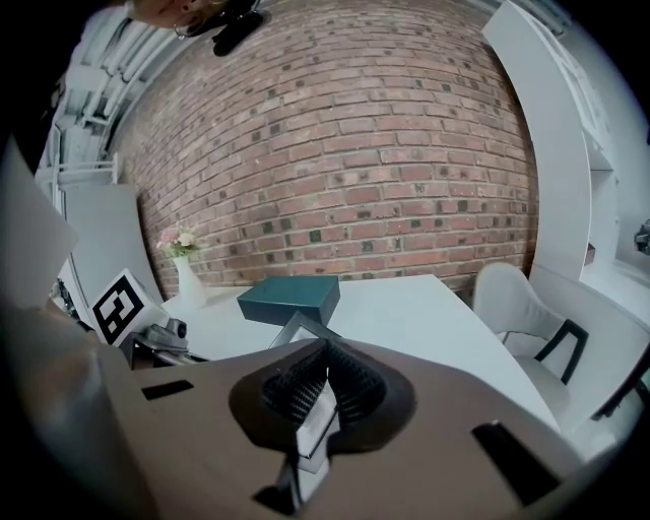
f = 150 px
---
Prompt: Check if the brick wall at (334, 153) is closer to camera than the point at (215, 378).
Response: no

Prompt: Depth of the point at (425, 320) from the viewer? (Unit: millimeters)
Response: 293 mm

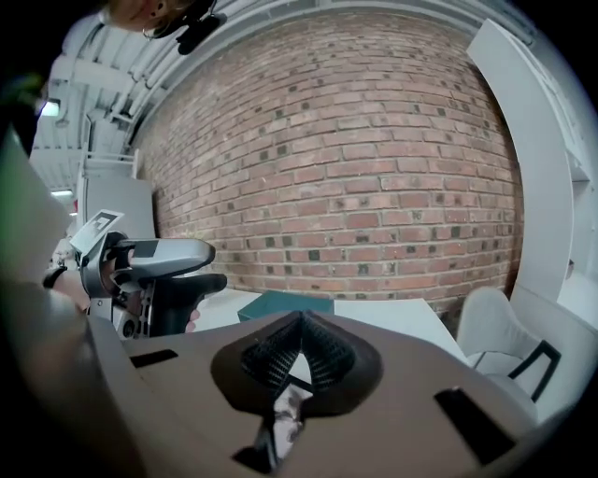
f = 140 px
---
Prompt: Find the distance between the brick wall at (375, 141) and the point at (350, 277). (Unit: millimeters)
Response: 500 mm

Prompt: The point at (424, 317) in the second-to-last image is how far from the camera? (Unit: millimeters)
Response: 303 mm

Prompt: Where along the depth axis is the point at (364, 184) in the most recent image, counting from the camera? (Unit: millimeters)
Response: 439 mm

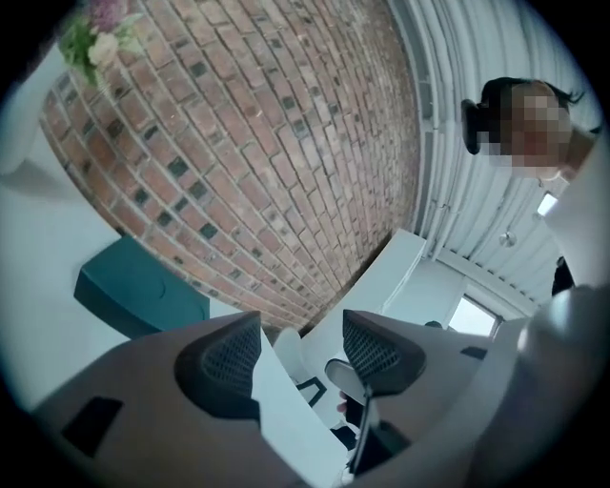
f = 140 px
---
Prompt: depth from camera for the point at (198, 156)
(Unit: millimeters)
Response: 285 mm

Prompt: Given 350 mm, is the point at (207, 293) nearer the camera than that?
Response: no

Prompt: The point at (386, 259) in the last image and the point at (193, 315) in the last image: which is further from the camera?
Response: the point at (386, 259) in the last image

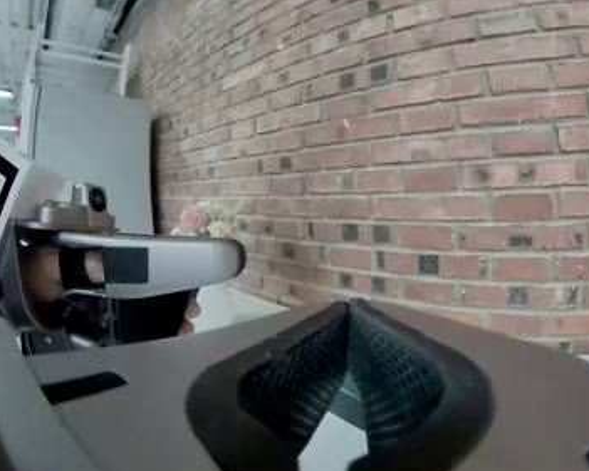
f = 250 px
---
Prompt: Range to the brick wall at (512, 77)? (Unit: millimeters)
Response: 286 mm

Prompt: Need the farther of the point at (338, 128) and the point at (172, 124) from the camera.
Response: the point at (172, 124)

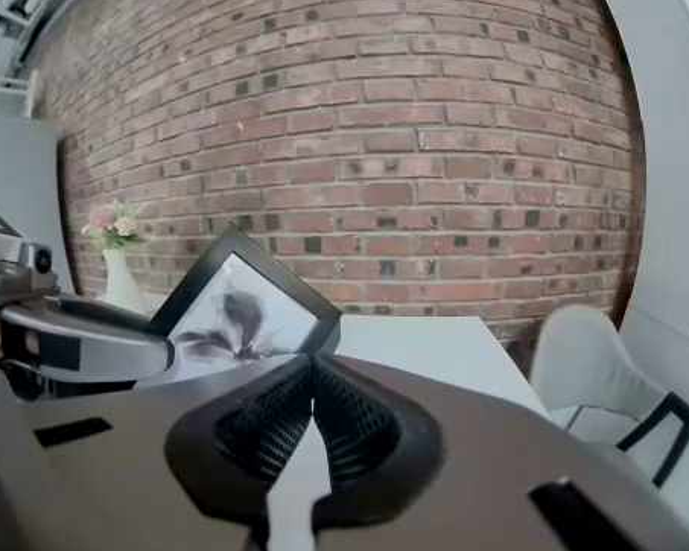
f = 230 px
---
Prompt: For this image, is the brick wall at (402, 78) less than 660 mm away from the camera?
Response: yes

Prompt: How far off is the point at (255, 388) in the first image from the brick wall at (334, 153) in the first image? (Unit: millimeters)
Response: 573 mm

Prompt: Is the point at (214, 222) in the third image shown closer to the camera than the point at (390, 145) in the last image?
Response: yes

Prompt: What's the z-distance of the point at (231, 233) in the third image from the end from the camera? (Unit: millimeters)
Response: 427 mm

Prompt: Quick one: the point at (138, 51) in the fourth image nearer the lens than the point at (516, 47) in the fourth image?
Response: no

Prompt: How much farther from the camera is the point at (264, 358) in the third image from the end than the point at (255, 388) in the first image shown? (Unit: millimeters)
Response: 348 mm

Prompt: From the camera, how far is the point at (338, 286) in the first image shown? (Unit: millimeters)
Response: 426 mm

